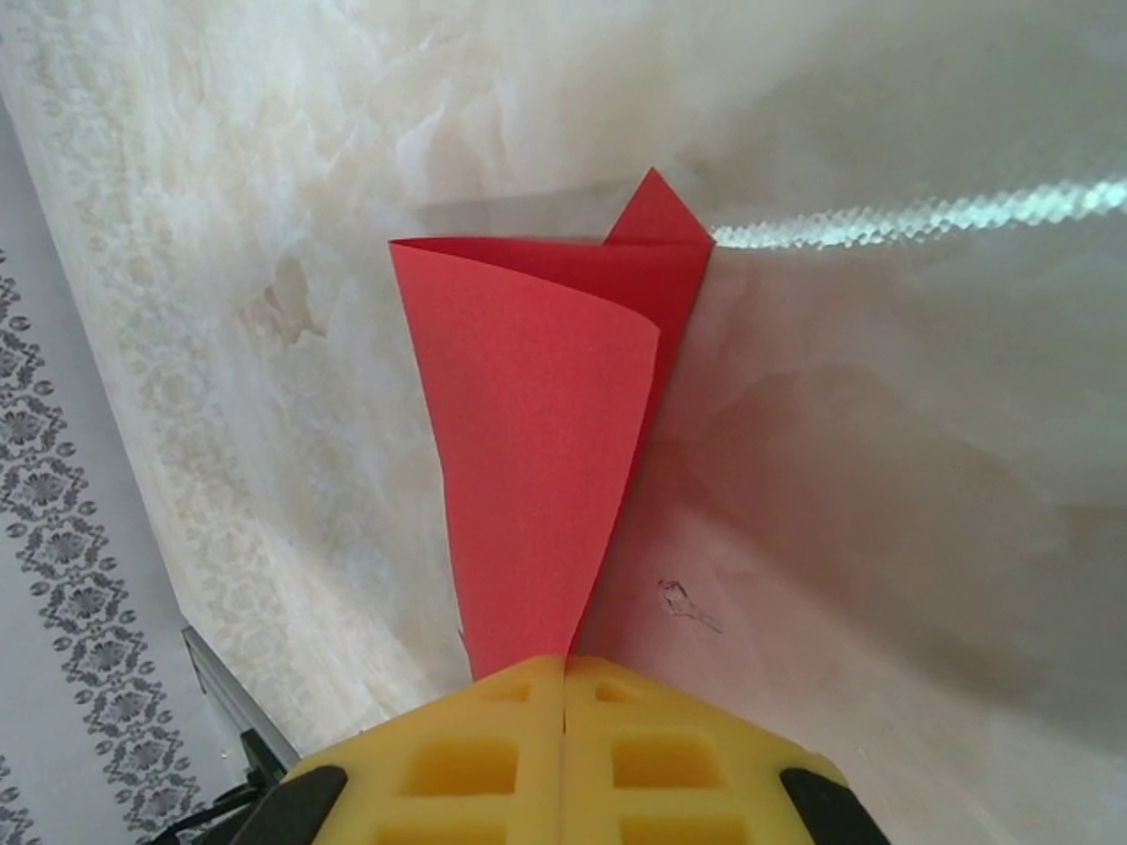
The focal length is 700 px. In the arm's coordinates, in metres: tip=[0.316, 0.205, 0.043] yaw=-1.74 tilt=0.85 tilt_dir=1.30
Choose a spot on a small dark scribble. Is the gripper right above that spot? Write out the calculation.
Small dark scribble: at (687, 604)
Where the gripper would land: (721, 593)
Gap right in the picture ≈ -0.006 m
Gap up in the picture ≈ -0.006 m
Picture right, in the arm's axes = (cos(yaw), sin(yaw)) = (cos(-1.74), sin(-1.74)) = (-0.168, -0.986)
Picture up, in the arm's axes = (-sin(yaw), cos(yaw)) = (0.986, -0.168)
Move = gap right · picture right + gap up · picture up = -0.006 · (-0.168, -0.986) + (-0.006) · (0.986, -0.168) = (-0.005, 0.007) m
New position = tip + move = (0.316, 0.205) + (-0.005, 0.007) = (0.311, 0.212) m
Distance to move = √((-0.005)² + 0.007²) = 0.009 m
Lined up (within 0.02 m)? 0.009 < 0.02, so yes
